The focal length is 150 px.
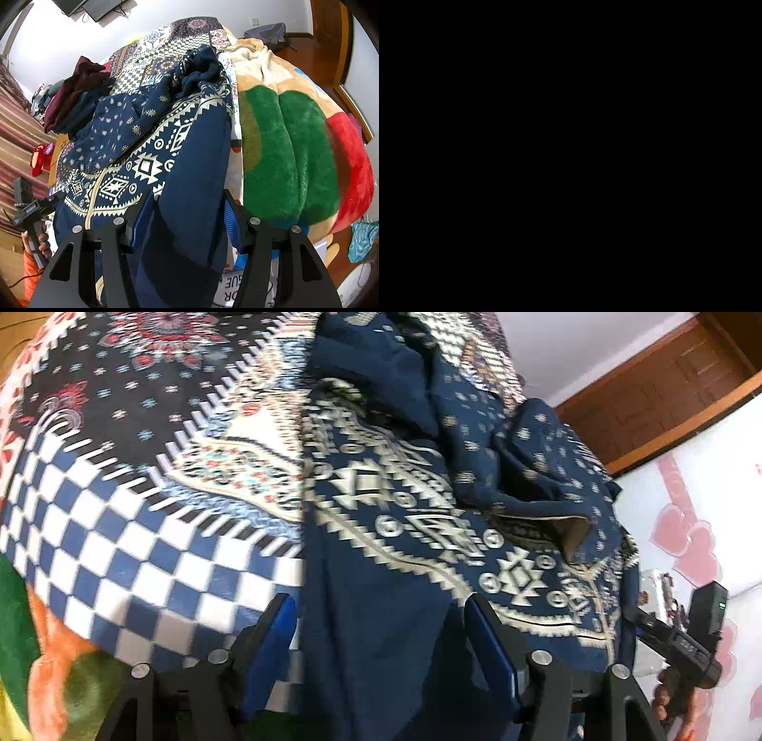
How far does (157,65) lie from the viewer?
0.38 m

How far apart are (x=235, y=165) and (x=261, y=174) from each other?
0.080 feet

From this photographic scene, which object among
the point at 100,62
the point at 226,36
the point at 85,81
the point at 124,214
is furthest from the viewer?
the point at 100,62

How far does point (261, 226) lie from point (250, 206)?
0.128 ft

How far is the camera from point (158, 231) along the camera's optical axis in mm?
88

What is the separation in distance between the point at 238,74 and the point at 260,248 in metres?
0.21

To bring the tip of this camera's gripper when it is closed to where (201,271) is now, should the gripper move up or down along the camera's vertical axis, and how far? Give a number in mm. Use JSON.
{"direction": "down", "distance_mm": 41}

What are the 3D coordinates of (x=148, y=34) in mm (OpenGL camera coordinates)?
(-190, 631, -535)

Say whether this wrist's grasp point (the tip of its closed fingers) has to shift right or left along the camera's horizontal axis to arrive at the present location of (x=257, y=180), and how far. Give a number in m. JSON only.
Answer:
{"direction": "right", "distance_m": 0.058}

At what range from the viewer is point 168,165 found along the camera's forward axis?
0.13 metres

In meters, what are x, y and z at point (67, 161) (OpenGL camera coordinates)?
(-0.196, -0.008, -0.184)

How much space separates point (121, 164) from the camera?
0.532 ft

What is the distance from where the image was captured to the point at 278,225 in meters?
0.09

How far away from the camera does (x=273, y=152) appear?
0.359 ft

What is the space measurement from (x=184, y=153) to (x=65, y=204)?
22.3cm

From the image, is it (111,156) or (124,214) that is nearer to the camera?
(124,214)

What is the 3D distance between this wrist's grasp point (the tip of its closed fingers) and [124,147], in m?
0.09

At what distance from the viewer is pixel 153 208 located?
0.335 ft

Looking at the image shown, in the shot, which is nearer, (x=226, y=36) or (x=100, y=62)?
(x=226, y=36)

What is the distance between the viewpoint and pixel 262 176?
10.7 cm

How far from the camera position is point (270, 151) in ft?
0.36

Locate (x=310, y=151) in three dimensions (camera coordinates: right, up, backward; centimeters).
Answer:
(12.0, 0.5, -10.2)

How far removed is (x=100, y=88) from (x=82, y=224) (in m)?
0.44

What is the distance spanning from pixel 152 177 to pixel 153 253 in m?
0.07

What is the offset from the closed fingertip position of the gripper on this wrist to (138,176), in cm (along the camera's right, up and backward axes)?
(-4.8, 1.7, -1.0)

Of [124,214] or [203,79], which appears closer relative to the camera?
[124,214]

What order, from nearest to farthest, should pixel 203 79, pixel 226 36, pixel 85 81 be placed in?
pixel 203 79 → pixel 85 81 → pixel 226 36
